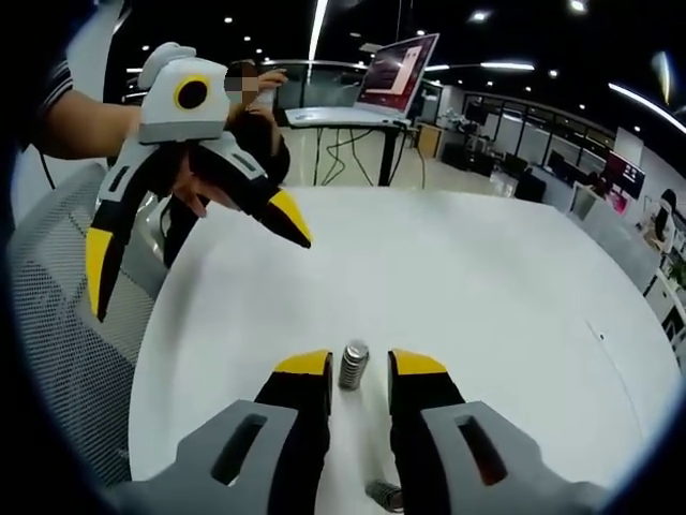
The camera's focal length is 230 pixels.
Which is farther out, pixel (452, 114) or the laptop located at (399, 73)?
pixel (452, 114)

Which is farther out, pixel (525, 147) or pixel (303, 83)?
pixel (303, 83)

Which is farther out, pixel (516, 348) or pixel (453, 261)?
pixel (453, 261)

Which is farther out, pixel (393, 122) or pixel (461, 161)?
pixel (461, 161)

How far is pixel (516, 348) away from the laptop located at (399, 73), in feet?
2.0 ft

